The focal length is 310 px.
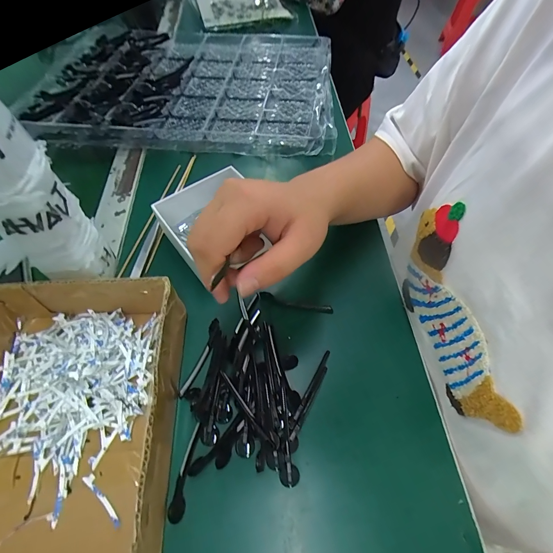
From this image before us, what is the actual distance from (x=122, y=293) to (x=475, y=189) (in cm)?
29.0

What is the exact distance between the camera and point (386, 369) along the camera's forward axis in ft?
1.22

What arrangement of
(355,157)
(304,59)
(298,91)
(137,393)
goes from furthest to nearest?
(304,59), (298,91), (355,157), (137,393)

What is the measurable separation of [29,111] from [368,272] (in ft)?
1.72

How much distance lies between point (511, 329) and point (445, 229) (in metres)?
0.08

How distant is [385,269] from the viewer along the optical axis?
14.31 inches

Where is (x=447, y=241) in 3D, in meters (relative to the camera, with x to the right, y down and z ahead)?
(0.128, -0.026, 0.232)

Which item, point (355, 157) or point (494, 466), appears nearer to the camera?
point (494, 466)

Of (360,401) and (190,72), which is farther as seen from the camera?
(190,72)

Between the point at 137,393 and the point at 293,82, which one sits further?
the point at 293,82

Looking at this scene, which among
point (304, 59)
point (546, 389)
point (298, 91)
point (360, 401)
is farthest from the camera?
point (304, 59)

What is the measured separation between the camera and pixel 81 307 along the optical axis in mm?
289

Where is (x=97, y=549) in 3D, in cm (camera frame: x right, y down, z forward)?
(-12.0, 18.4, 20.8)

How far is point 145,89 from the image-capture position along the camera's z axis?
1.526 ft

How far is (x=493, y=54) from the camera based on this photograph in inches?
8.33

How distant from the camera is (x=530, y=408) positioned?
17.2 cm

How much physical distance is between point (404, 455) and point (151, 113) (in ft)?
1.72

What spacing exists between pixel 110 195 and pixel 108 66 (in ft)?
0.90

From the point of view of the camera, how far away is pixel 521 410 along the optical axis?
0.18 metres

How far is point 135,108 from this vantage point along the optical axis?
442mm

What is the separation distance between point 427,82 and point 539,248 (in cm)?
20.1

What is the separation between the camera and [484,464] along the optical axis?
0.697 ft

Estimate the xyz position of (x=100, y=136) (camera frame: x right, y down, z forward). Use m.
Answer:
(-0.244, -0.195, 0.429)
